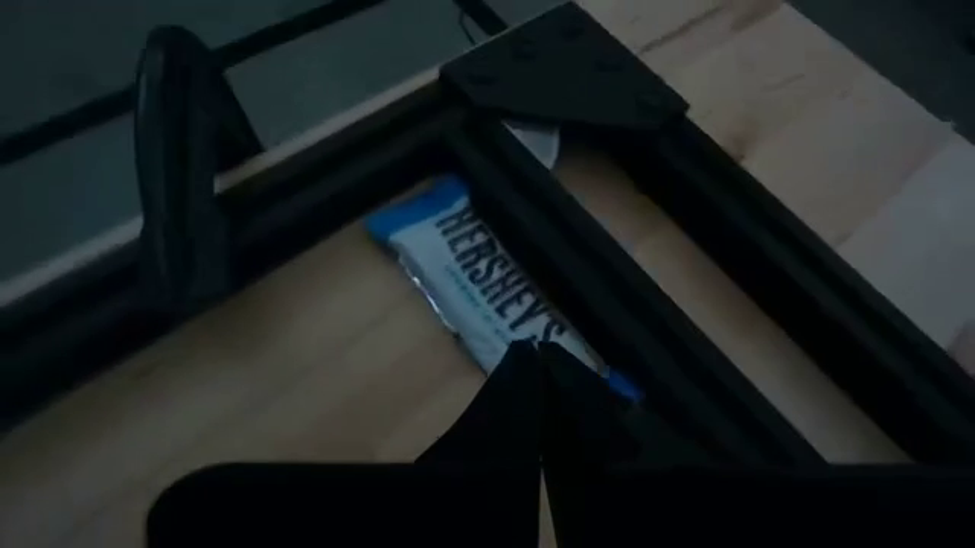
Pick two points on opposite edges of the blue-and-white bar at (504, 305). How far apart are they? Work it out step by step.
True size ≈ 2.8 cm
Edges: (462, 342), (533, 282)
Size in the image = sqrt((533 - 462)^2 + (342 - 282)^2) = 93 px
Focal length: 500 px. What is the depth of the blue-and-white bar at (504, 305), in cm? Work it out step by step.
Depth = focal length * true size / size in the image = 500 * 2.8 / 93 = 15.1 cm
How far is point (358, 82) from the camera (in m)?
1.261
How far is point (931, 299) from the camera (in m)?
0.163
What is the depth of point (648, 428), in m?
0.067
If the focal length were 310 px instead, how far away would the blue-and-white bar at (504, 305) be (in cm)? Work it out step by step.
Depth = focal length * true size / size in the image = 310 * 2.8 / 93 = 9.3 cm
